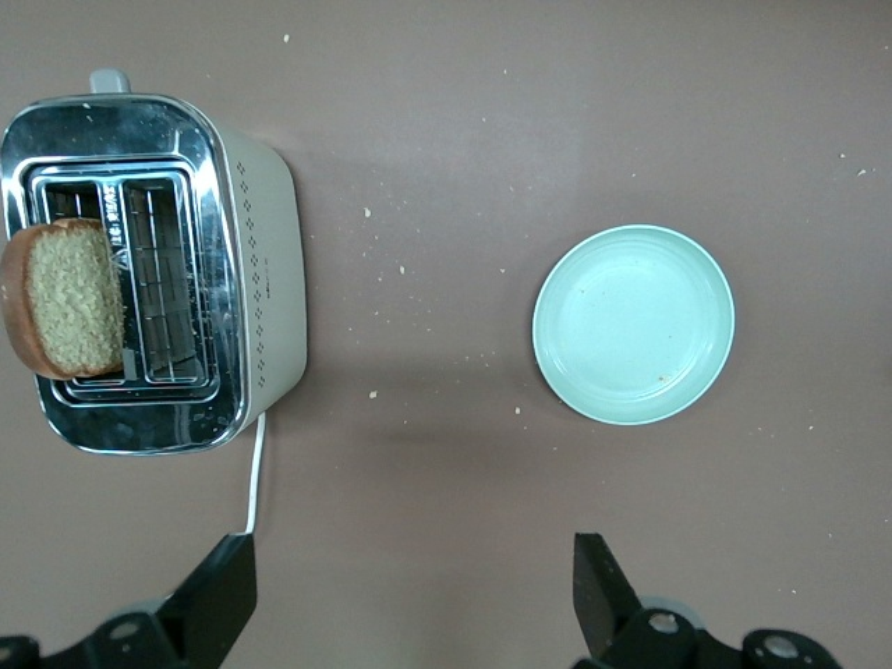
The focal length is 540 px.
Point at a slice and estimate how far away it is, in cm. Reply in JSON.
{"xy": [60, 289], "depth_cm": 34.2}
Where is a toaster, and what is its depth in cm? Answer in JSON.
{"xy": [193, 201], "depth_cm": 35.4}
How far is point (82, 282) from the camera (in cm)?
35.9
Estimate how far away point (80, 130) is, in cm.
34.5
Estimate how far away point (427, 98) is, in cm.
51.2
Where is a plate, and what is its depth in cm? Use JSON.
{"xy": [633, 317], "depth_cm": 53.8}
